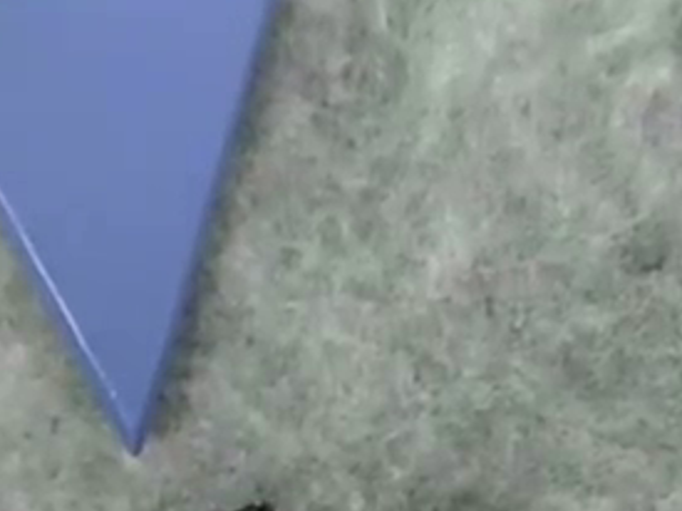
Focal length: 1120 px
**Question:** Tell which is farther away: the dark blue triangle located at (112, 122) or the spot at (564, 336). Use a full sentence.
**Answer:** Of the dark blue triangle located at (112, 122) and the spot at (564, 336), the more distant from the viewpoint is the spot at (564, 336).

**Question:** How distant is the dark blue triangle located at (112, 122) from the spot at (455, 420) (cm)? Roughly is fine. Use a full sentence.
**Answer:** The 3D distance between the spot at (455, 420) and the dark blue triangle located at (112, 122) comes to 5 cm.

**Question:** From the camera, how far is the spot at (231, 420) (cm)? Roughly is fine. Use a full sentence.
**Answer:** From where the picture was taken, the spot at (231, 420) is about 13 cm away.

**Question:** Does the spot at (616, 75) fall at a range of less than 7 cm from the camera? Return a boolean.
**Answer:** False

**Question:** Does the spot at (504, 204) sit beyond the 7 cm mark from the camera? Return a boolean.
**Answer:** True

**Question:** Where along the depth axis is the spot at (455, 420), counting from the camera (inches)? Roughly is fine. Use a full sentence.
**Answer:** From where the picture was taken, the spot at (455, 420) is about 5 in away.

